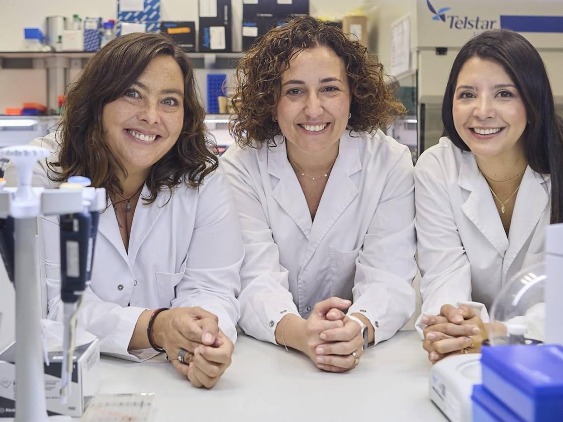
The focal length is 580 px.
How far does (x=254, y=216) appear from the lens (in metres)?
1.78

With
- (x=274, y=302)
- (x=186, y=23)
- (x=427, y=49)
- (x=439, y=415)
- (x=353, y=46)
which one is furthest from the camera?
(x=186, y=23)

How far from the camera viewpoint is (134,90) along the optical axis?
1471 millimetres

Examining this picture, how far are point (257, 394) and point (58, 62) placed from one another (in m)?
3.70

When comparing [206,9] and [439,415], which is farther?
[206,9]

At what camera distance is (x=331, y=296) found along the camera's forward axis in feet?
6.08

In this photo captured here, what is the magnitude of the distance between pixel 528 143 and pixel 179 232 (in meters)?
1.00

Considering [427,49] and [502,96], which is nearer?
[502,96]

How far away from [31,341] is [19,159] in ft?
0.88

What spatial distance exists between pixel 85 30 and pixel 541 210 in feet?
11.3

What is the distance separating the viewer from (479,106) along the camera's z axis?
1.59 metres

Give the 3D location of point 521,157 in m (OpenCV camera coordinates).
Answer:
(0.71, -0.16, 1.71)

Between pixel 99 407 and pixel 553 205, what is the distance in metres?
1.22

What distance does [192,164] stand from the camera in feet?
5.27

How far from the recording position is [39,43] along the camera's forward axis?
412 cm

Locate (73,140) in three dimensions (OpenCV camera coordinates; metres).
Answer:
(-0.53, -0.18, 1.49)

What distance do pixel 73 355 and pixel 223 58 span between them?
11.5ft

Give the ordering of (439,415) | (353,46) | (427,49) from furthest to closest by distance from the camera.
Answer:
(427,49), (353,46), (439,415)

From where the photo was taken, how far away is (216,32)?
4.05 meters

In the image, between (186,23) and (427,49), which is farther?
(186,23)

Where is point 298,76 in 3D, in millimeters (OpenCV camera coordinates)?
(51, -397, 1715)

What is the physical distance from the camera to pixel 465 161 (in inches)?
68.7

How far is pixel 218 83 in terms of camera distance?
412 cm
